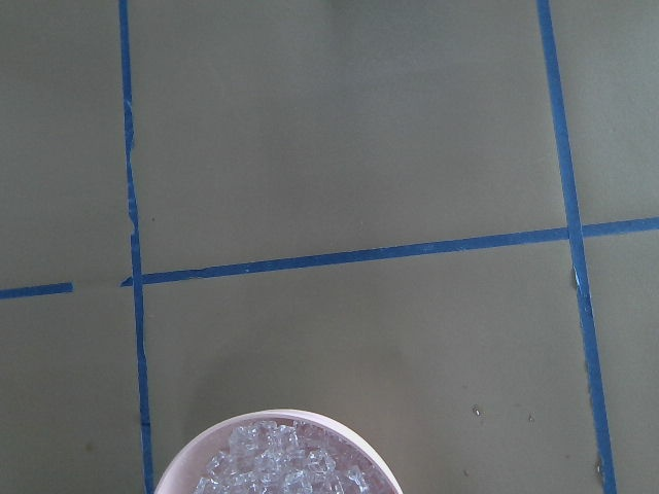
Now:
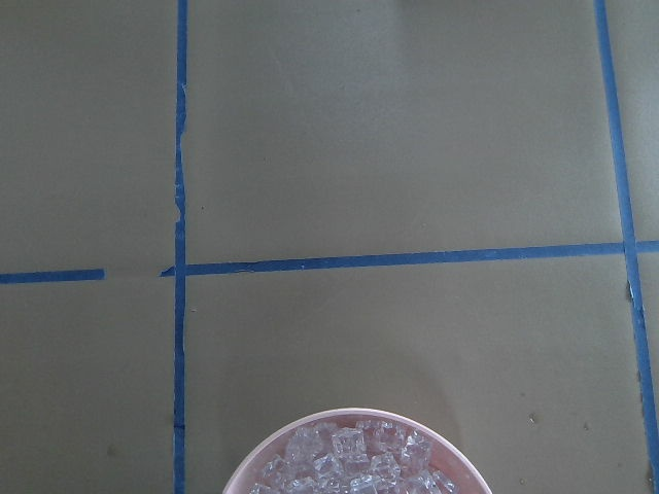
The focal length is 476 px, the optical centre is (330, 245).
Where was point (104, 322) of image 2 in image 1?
[75, 331]
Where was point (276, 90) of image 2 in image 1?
[214, 98]
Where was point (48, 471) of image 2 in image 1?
[39, 466]
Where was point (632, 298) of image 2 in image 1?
[578, 285]
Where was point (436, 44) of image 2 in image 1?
[367, 36]
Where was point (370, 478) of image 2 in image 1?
[301, 473]
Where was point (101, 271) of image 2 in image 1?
[69, 284]
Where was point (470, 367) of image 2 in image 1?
[411, 362]
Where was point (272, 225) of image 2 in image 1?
[217, 232]
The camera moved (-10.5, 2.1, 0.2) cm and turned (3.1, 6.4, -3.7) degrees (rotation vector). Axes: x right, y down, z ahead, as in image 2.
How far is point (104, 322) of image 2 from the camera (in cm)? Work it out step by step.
In image 1: (75, 331)
Lens distortion: small
Without the rotation = (75, 331) rotated by (-3.1, -6.4, 3.7) degrees = (-8, 345)
Shift in x = -8 - 104 = -112 px
Pixels from centre = -8 - 330 = -338 px
Depth = (focal length · move right - pixels from centre · move ahead) / shift = (476 · (-10.5) - (-338) · 0.2) / (-112) = (-4998 - (-67.6)) / (-112) = -4930.4 / (-112) = 44.0 cm
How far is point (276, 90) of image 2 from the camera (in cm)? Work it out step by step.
In image 1: (214, 98)
Lens distortion: small
Without the rotation = (214, 98) rotated by (-3.1, -6.4, 3.7) degrees = (167, 112)
Shift in x = 167 - 276 = -109 px
Pixels from centre = 167 - 330 = -163 px
Depth = (focal length · move right - pixels from centre · move ahead) / shift = (476 · (-10.5) - (-163) · 0.2) / (-109) = (-4998 - (-32.6)) / (-109) = -4965.4 / (-109) = 45.6 cm
